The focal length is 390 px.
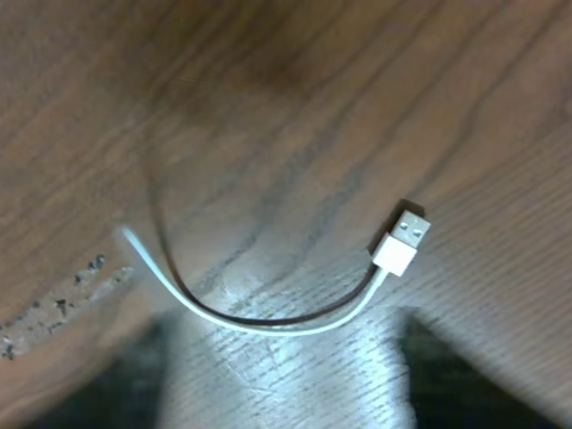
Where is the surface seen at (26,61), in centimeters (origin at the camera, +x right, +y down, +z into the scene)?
(-9.6, -5.7, 14.0)

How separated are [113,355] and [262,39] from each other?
15.3 cm

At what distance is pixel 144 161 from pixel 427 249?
0.122m

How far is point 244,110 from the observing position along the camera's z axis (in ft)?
0.482

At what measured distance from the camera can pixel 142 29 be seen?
0.138 m

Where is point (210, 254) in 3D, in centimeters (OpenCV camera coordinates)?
(-3.2, 1.7, 16.4)

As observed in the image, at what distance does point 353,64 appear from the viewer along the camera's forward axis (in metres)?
0.143

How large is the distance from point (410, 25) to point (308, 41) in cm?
3.7

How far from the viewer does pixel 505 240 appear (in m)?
0.165

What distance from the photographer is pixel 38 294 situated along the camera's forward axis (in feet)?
0.552

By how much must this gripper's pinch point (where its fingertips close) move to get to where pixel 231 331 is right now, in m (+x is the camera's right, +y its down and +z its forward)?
(-0.023, 0.019, 0.081)

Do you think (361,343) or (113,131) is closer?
(113,131)

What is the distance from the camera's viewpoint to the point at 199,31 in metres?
0.138

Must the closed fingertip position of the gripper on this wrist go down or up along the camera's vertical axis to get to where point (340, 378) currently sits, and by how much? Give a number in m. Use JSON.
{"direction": "down", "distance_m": 0.044}

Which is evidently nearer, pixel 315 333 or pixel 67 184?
pixel 67 184

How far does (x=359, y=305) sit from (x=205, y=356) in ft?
0.246

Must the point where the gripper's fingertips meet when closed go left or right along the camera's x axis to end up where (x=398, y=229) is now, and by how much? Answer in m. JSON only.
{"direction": "right", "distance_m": 0.049}

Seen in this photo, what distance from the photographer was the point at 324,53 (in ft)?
0.464

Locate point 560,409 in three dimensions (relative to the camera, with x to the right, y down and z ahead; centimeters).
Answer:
(13.6, 9.6, 19.3)

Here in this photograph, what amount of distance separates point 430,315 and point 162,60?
15.5 centimetres

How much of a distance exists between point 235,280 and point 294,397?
0.068m

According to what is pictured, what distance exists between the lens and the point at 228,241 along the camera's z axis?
0.534 feet

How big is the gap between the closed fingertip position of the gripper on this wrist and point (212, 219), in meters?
0.078

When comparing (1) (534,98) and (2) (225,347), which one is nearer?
(1) (534,98)

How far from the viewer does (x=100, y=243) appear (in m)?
0.162
